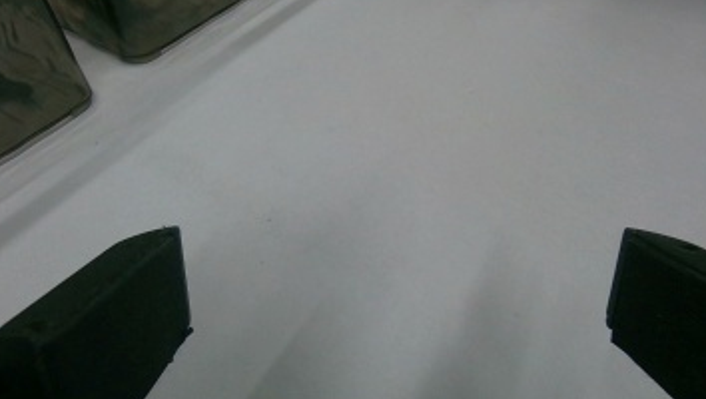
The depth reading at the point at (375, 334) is 13.2 cm.
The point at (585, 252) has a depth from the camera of 15.5 cm.
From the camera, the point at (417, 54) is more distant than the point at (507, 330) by 8.9 cm.
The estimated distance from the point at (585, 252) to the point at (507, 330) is 4.7 cm.
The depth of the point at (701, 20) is 26.5 cm.
